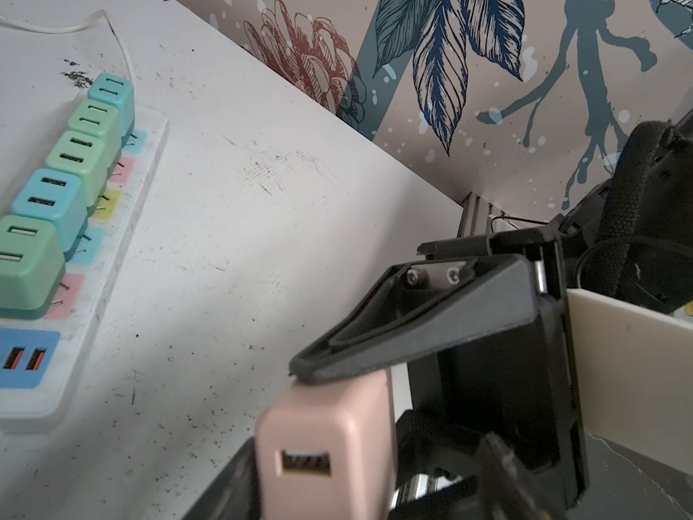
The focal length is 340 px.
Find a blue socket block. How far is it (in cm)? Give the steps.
Pixel: (14, 355)
Edges: (8, 388), (9, 328)
Apparent size = √((9 - 8)² + (388 - 328)²) = 60 px
Actual size ≈ 3.4 cm
Distance = focal length × actual size / apparent size = 340 × 3.4 / 60 = 19.3 cm
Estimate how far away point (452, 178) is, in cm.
67.0
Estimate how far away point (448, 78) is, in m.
0.566
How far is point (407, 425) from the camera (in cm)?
15.2
